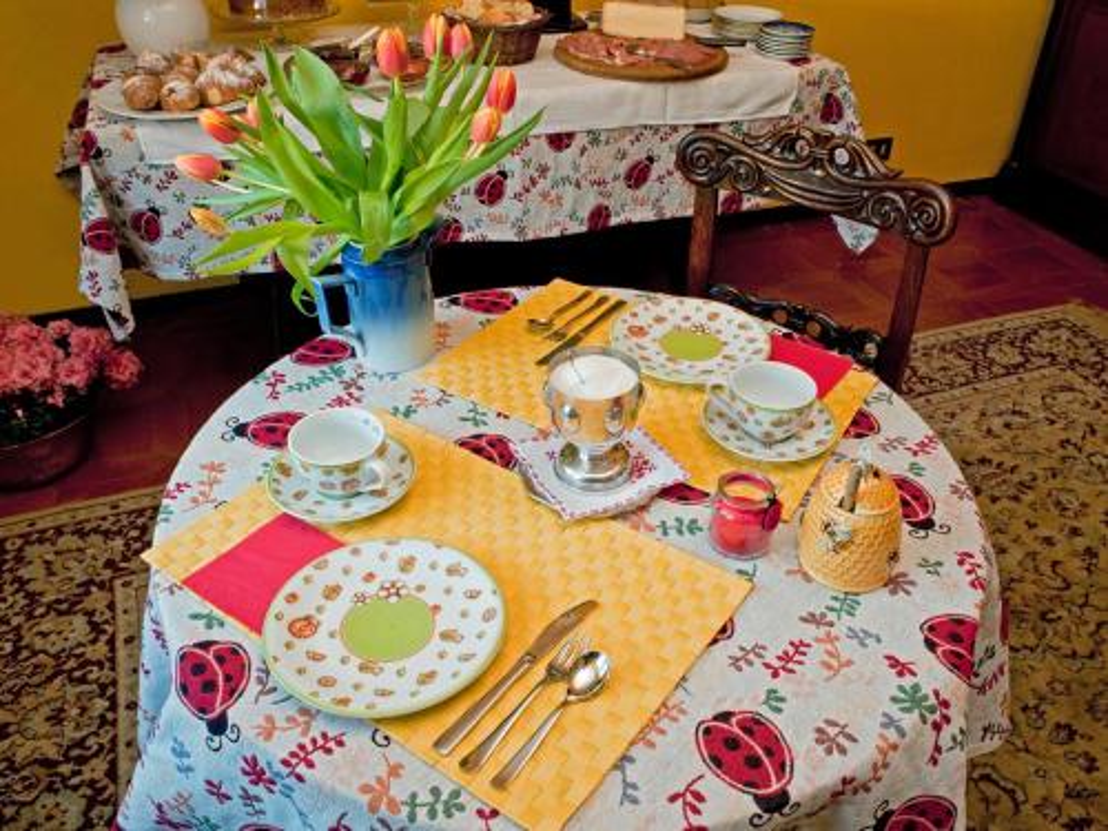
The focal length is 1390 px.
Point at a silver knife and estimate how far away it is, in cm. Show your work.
Pixel: (513, 674)
Opposite edges: (437, 750), (594, 601)
Apparent span = √((594 − 437)² + (750 − 601)²) = 216 px
Physical span ≈ 17.1 cm
Distance from the camera = focal length × physical span / apparent span = 1390 × 17.1 / 216 = 110.0 cm
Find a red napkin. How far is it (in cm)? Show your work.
Pixel: (260, 568)
Opposite edges: (209, 601), (320, 530)
Apparent span = √((320 − 209)² + (601 − 530)²) = 132 px
Physical span ≈ 11.0 cm
Distance from the camera = focal length × physical span / apparent span = 1390 × 11.0 / 132 = 115.8 cm
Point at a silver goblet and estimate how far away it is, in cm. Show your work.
Pixel: (594, 415)
Opposite edges: (594, 346), (594, 490)
Apparent span = 490 − 346 = 144 px
Physical span ≈ 12.9 cm
Distance from the camera = focal length × physical span / apparent span = 1390 × 12.9 / 144 = 124.5 cm
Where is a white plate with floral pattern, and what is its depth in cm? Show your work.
Pixel: (384, 628)
Opposite edges: (262, 648), (501, 606)
Apparent span = √((501 − 262)² + (648 − 606)²) = 243 px
Physical span ≈ 19.2 cm
Distance from the camera = focal length × physical span / apparent span = 1390 × 19.2 / 243 = 109.8 cm
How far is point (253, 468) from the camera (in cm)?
126.9
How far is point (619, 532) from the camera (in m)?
1.204
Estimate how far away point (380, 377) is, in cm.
141.0
